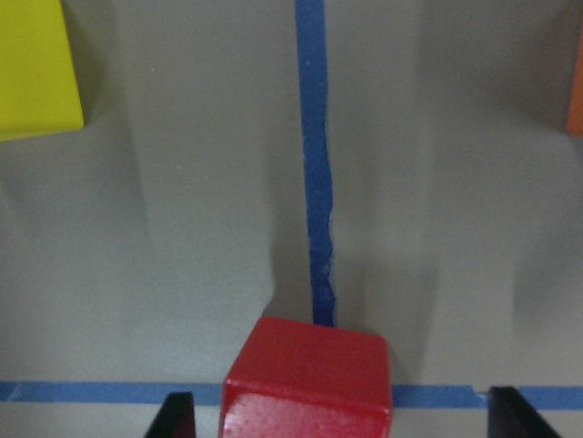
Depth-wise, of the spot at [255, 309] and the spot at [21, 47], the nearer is the spot at [21, 47].
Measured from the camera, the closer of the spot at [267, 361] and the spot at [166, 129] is the spot at [267, 361].
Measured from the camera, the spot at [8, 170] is 19.2 centimeters away.
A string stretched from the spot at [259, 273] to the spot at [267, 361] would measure 4.0 centimeters.
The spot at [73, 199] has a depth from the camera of 19.0 centimeters.
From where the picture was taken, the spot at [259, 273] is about 18.5 centimeters away.
